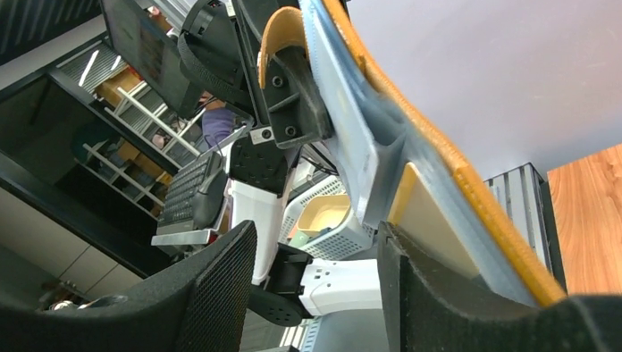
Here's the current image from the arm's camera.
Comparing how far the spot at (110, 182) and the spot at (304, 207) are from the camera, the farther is the spot at (110, 182).
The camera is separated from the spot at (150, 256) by 419.6 centimeters.
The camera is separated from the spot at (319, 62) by 14.0 centimeters.
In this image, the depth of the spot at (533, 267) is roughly 8.1 centimeters.
